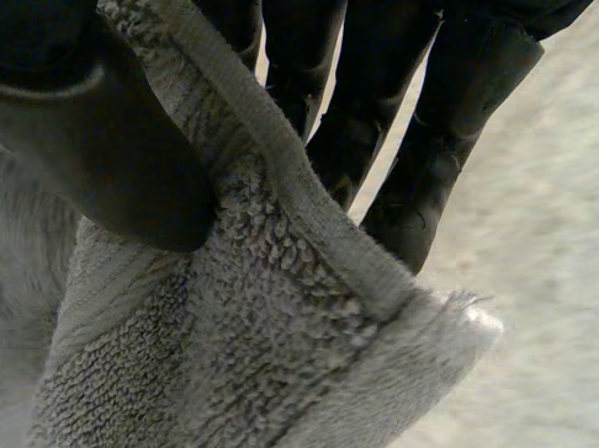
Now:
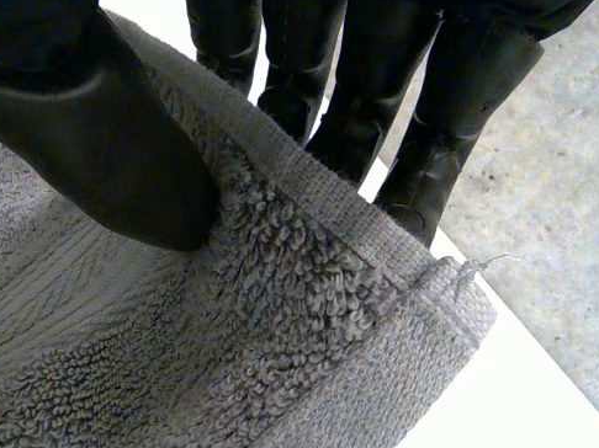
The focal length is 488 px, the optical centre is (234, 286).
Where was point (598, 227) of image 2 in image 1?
out of view
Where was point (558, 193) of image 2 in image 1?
out of view
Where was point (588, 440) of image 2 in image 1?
out of view
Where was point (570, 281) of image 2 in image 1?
out of view
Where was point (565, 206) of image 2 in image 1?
out of view
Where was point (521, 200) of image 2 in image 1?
out of view
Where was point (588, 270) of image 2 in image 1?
out of view
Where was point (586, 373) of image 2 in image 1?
out of view
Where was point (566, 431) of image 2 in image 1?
out of view
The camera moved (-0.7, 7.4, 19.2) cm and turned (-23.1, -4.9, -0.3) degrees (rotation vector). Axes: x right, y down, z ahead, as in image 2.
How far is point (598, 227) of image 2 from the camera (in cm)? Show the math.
In image 1: out of view, so can't triangulate
Depth: about 49.6 cm
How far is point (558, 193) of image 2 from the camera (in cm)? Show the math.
In image 1: out of view, so can't triangulate
Depth: about 50.7 cm
